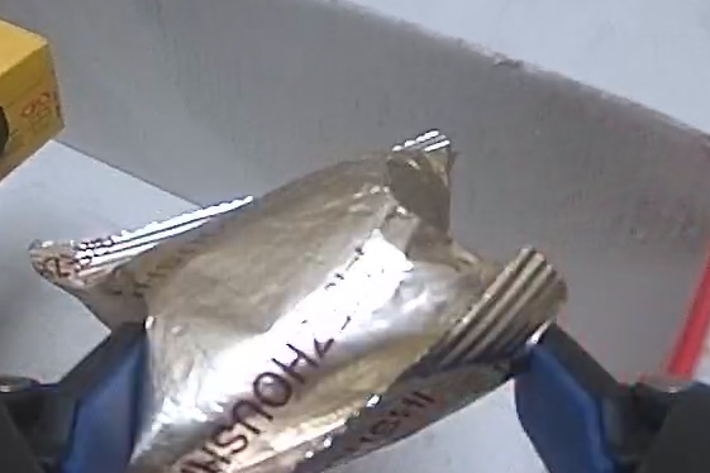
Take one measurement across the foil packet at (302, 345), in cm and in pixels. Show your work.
True span ~ 6.1 cm
Opposite edges: (145, 389), (557, 274)
Span in pixels = sqrt((557 - 145)**2 + (389 - 274)**2) = 428 px
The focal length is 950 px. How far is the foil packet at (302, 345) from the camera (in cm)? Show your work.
Depth = focal length * true span / span in pixels = 950 * 6.1 / 428 = 13.5 cm
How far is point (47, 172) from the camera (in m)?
0.355
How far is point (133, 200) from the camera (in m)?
0.344
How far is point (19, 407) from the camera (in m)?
0.095
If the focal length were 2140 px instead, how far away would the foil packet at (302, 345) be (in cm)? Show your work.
Depth = focal length * true span / span in pixels = 2140 * 6.1 / 428 = 30.5 cm
